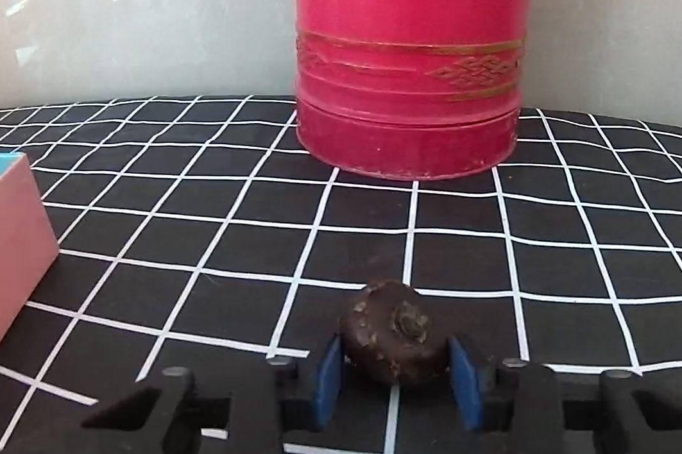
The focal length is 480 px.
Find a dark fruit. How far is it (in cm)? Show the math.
Location: (389, 333)
Edge pixels: (353, 362), (428, 315)
Size in pixels = √((428 − 353)² + (362 − 315)²) = 89 px
Actual size ≈ 2.5 cm
Distance = focal length × actual size ÷ size in pixels = 480 × 2.5 ÷ 89 = 13.5 cm
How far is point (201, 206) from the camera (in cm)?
24.3
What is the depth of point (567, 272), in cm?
21.0
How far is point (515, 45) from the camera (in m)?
0.259
